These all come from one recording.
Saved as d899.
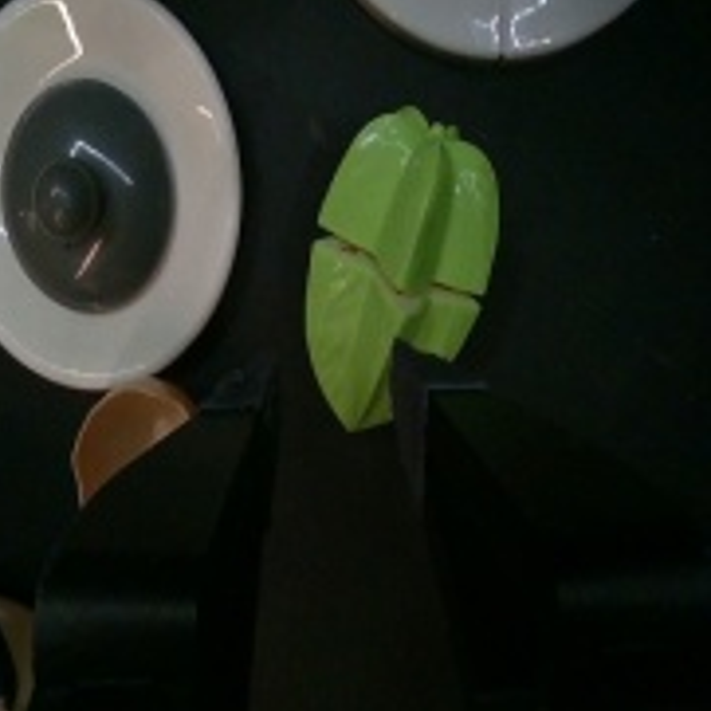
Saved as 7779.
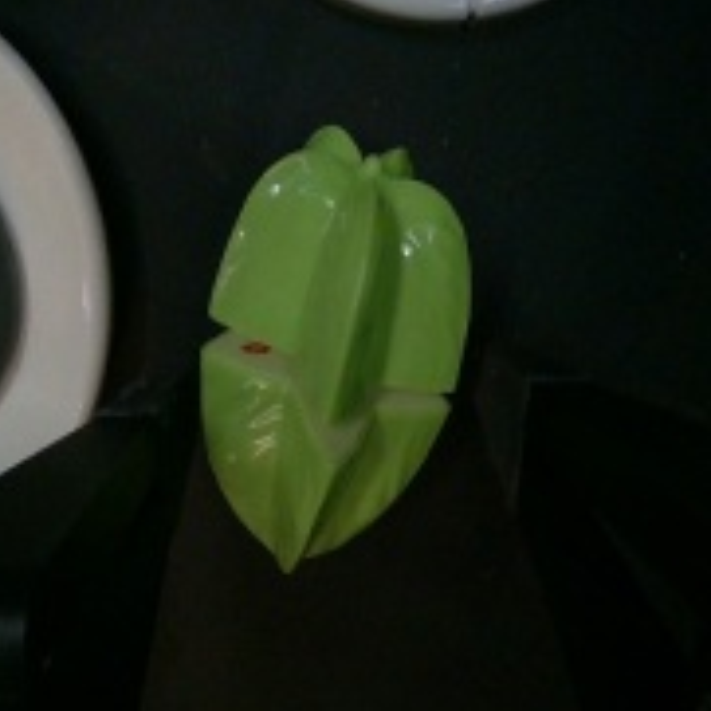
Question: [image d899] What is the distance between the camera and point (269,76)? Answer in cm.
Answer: 20.6

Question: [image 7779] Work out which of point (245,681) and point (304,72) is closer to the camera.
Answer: point (304,72)

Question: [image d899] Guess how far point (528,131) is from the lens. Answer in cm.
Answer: 20.9

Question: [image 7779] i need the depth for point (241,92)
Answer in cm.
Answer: 14.5

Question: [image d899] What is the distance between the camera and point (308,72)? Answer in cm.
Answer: 20.6

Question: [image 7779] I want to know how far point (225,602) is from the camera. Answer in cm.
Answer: 16.7

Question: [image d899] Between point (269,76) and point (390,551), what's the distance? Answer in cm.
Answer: 13.2

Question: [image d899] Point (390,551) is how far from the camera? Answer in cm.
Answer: 22.4

